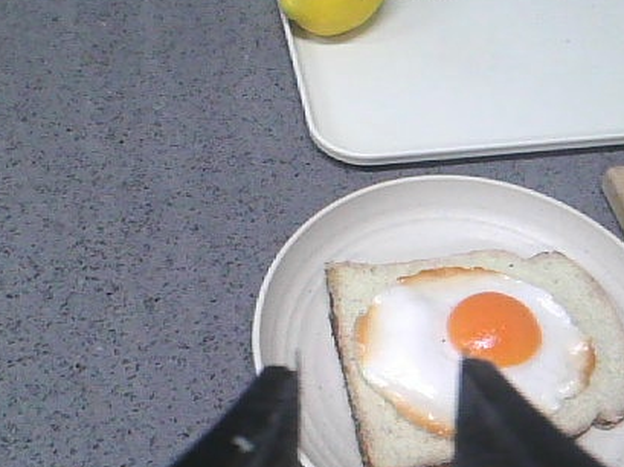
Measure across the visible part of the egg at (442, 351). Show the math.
True size ≈ 10.2 cm
Edge pixels: (360, 371), (573, 321)
Size in pixels = sqrt((573 - 360)^2 + (371 - 321)^2) = 219 px
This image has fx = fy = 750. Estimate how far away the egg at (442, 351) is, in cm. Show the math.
Distance = focal length * true size / size in pixels = 750 * 10.2 / 219 = 34.9 cm
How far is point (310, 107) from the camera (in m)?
0.459
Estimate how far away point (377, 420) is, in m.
0.310
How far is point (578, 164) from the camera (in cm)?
45.5
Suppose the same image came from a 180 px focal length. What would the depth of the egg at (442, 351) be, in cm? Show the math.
Distance = focal length * true size / size in pixels = 180 * 10.2 / 219 = 8.4 cm
